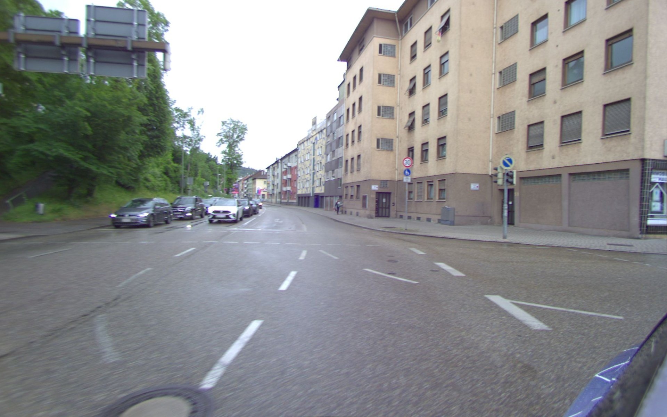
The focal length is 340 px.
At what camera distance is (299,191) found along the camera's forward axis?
76.5 meters

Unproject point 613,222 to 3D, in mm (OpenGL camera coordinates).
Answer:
(12762, -766, -15487)

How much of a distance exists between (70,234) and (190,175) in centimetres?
4107

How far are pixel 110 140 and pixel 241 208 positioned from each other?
8.94 metres

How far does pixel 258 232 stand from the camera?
14460 millimetres

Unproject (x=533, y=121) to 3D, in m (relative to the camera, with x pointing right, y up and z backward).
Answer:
(11.74, 4.57, -19.76)

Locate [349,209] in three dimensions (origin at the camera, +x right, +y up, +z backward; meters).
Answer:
(2.29, -0.49, -37.96)

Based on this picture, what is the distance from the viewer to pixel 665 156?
14181 millimetres

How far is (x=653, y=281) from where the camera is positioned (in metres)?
6.52

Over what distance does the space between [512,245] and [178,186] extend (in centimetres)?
4696

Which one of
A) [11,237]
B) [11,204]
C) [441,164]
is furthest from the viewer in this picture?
[441,164]

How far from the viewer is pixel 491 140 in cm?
2299

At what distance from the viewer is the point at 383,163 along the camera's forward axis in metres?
31.4

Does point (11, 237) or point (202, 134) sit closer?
point (11, 237)

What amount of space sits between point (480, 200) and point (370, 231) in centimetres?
989

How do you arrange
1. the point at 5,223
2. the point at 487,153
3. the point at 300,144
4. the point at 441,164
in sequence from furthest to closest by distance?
1. the point at 300,144
2. the point at 441,164
3. the point at 487,153
4. the point at 5,223

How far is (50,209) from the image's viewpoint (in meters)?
18.3

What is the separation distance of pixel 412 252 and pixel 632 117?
12559 mm

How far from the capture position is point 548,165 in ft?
61.4

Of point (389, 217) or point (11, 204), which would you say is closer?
point (11, 204)

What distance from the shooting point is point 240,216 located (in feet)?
77.9

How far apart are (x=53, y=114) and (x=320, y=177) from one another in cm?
4523
